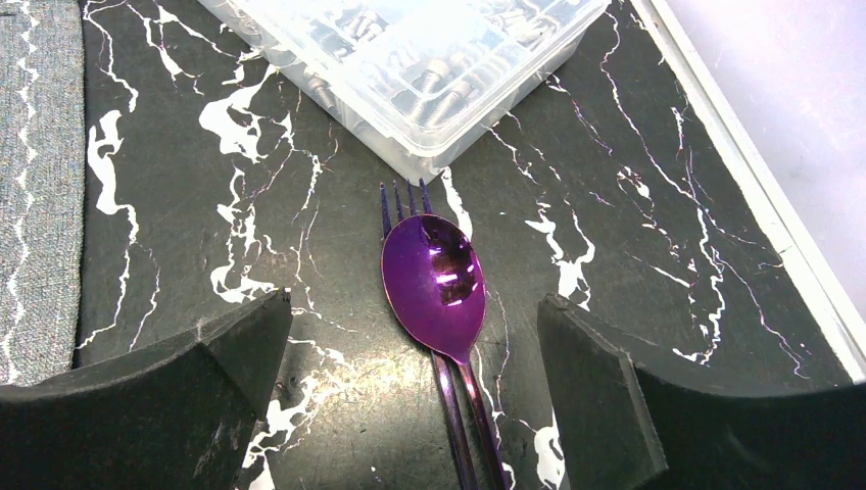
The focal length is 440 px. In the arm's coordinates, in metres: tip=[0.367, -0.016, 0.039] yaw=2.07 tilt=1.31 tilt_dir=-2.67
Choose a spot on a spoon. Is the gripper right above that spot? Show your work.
Spoon: pixel (431, 267)
Going straight down, the gripper lands at: (408, 313)
Gap right in the picture ≈ 0.009 m
Gap up in the picture ≈ 0.016 m
Picture right, in the arm's axes = (cos(yaw), sin(yaw)) = (cos(2.07), sin(2.07)) = (-0.479, 0.878)
Picture up, in the arm's axes = (-sin(yaw), cos(yaw)) = (-0.878, -0.479)
Move = gap right * picture right + gap up * picture up = 0.009 * (-0.479, 0.878) + 0.016 * (-0.878, -0.479) = (-0.018, 0.000) m
Target = tip + move = (0.367, -0.016) + (-0.018, 0.000) = (0.349, -0.016) m
Distance to move = sqrt((-0.018)^2 + 0.000^2) = 0.018 m
Lined up (within 0.02 m)? 0.018 < 0.02, so yes
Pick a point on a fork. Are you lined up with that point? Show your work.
Fork: pixel (440, 362)
Going straight down, the gripper lands at: (408, 313)
Gap right in the picture ≈ 0.013 m
Gap up in the picture ≈ -0.015 m
Picture right, in the arm's axes = (cos(yaw), sin(yaw)) = (cos(2.07), sin(2.07)) = (-0.479, 0.878)
Picture up, in the arm's axes = (-sin(yaw), cos(yaw)) = (-0.878, -0.479)
Move = gap right * picture right + gap up * picture up = 0.013 * (-0.479, 0.878) + (-0.015) * (-0.878, -0.479) = (0.007, 0.019) m
Target = tip + move = (0.367, -0.016) + (0.007, 0.019) = (0.374, 0.003) m
Distance to move = sqrt(0.007^2 + 0.019^2) = 0.02025 m
Lined up (within 0.02 m)? 0.02025 >= 0.02, so no
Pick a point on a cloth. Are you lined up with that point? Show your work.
Cloth: pixel (40, 25)
Going straight down, the gripper lands at: (408, 313)
Gap right in the picture ≈ -0.174 m
Gap up in the picture ≈ 0.138 m
Picture right, in the arm's axes = (cos(yaw), sin(yaw)) = (cos(2.07), sin(2.07)) = (-0.479, 0.878)
Picture up, in the arm's axes = (-sin(yaw), cos(yaw)) = (-0.878, -0.479)
Move = gap right * picture right + gap up * picture up = -0.174 * (-0.479, 0.878) + 0.138 * (-0.878, -0.479) = (-0.038, -0.219) m
Target = tip + move = (0.367, -0.016) + (-0.038, -0.219) = (0.329, -0.235) m
Distance to move = sqrt((-0.038)^2 + (-0.219)^2) = 0.222 m
Lined up (within 0.02 m)? 0.222 >= 0.02, so no
